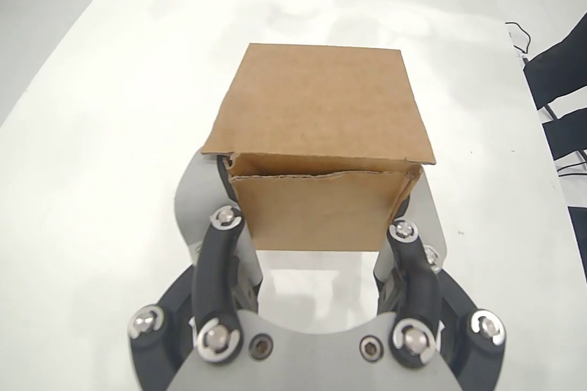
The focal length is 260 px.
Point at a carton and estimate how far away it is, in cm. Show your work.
Position in the image: (320, 115)
Opposite edges: (204, 145), (433, 152)
Size in pixels = √((433 − 204)² + (152 − 145)²) = 229 px
Real size ≈ 8.4 cm
Depth = focal length × real size / size in pixels = 260 × 8.4 / 229 = 9.5 cm
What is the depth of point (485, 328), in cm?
6.8
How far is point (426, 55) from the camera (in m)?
0.340
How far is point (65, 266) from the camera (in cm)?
19.3
